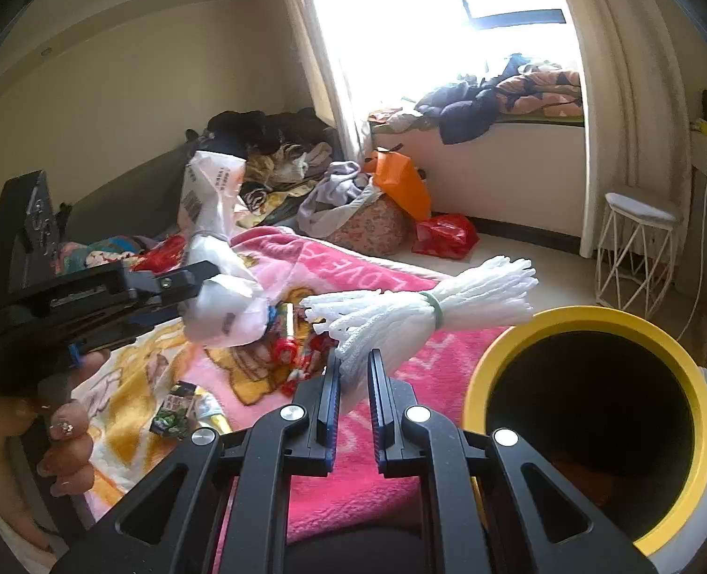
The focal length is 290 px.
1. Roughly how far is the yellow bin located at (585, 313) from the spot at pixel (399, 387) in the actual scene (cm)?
Just about 27.0 cm.
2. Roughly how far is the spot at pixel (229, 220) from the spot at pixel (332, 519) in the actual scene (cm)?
Just about 24.1 cm.
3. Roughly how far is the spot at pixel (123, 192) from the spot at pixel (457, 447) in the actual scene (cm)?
Just about 245.7 cm.
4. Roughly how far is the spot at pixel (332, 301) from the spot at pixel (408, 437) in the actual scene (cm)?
Just about 8.5 cm.
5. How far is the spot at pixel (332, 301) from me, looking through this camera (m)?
The camera is 0.144 m from the spot at pixel (332, 301).
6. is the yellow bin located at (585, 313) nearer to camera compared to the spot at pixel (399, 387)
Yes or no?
no
